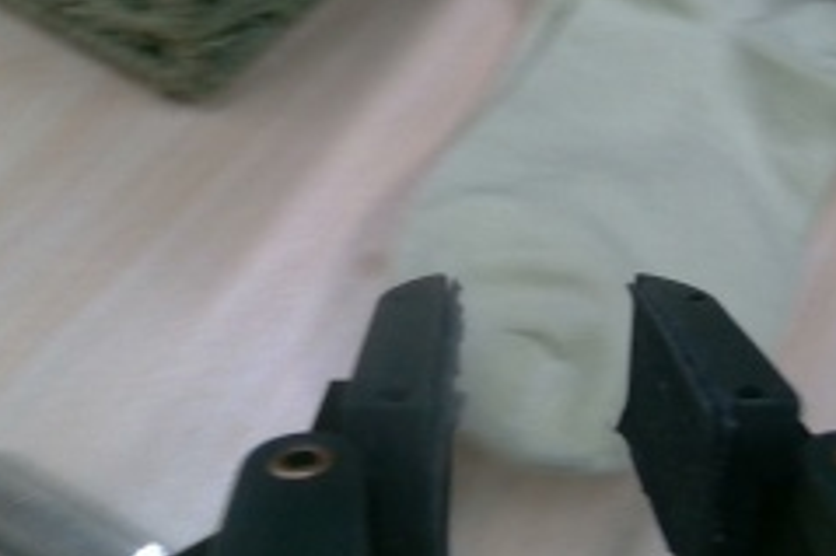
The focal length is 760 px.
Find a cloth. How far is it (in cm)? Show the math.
Pixel: (645, 159)
Edges: (484, 116), (792, 289)
Size in the image = √((792 - 484)² + (289 - 116)²) = 353 px
True size ≈ 8.0 cm
Depth = focal length · true size / size in the image = 760 · 8.0 / 353 = 17.2 cm
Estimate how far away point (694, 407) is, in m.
0.079
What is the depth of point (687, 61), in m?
0.194
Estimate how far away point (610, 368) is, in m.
0.134
